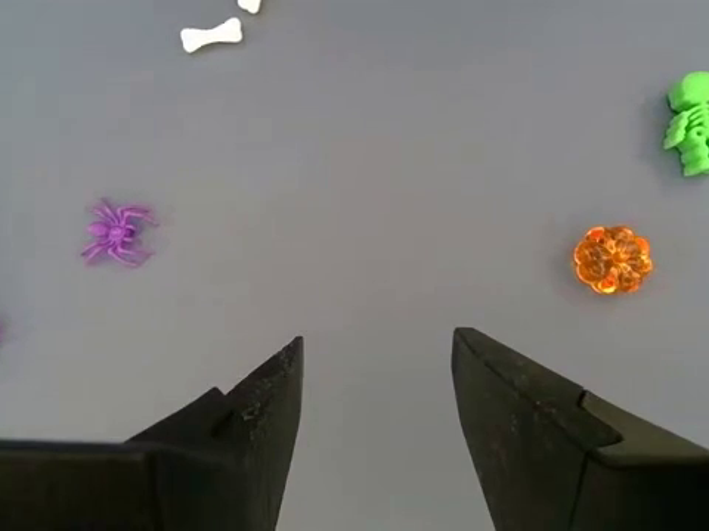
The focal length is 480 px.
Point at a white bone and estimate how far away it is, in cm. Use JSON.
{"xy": [225, 34], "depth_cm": 19.4}
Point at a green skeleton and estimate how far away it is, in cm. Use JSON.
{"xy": [705, 127], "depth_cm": 16.0}
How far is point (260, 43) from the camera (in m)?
0.195
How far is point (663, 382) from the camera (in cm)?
15.8
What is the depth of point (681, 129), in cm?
16.2
